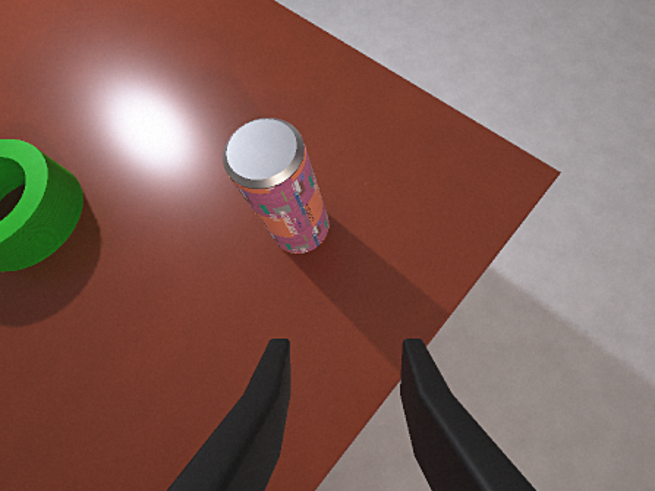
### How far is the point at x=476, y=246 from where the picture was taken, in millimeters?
Approx. 358 millimeters.

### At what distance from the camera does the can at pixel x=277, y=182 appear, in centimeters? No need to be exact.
Approx. 26 centimeters.

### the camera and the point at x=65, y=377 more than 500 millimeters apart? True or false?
False.

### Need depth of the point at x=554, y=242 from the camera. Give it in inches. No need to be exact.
Approx. 46 inches.

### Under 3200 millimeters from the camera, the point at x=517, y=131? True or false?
True.

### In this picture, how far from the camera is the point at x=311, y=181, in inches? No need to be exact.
Approx. 11 inches.

